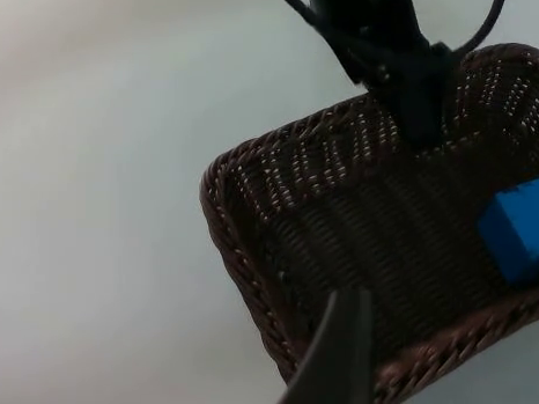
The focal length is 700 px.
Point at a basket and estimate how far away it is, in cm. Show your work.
Location: (320, 206)
Edge pixels: (369, 96), (506, 335)
Span in pixels = sqrt((506 - 369)^2 + (335 - 96)^2) = 275 px
Physical span ≈ 18.9 cm
Depth = focal length * physical span / span in pixels = 700 * 18.9 / 275 = 48.1 cm
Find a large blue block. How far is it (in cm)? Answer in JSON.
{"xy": [534, 229], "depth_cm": 46.6}
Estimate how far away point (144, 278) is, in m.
0.494
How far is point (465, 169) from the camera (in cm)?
55.7
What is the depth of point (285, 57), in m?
0.623
